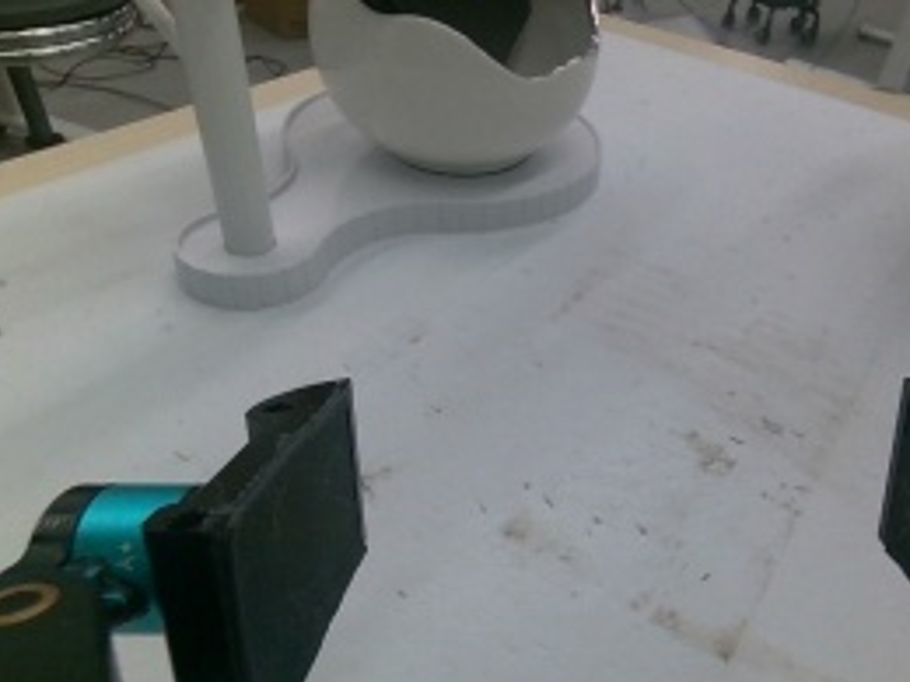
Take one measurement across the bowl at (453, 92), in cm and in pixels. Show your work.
Physical span ≈ 11.9 cm
Edges: (327, 87), (589, 87)
Span in the image = 589 - 327 = 262 px
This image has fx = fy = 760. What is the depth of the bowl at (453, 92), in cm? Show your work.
Depth = focal length * physical span / span in the image = 760 * 11.9 / 262 = 34.5 cm
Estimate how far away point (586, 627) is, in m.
0.208
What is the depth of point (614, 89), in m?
0.522
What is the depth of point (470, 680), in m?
0.194
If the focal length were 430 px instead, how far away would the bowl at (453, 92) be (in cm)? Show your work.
Depth = focal length * physical span / span in the image = 430 * 11.9 / 262 = 19.5 cm
